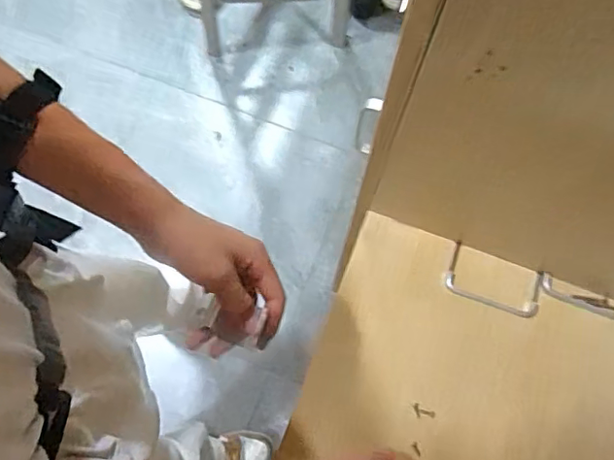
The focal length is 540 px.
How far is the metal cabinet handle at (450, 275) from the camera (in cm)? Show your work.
Opposite edges: (444, 272), (539, 308)
Actual size ~ 11.2 cm
Size in the image = sqrt((539 - 444)**2 + (308 - 272)**2) = 102 px
Distance from the camera = focal length * actual size / size in the image = 540 * 11.2 / 102 = 59.3 cm
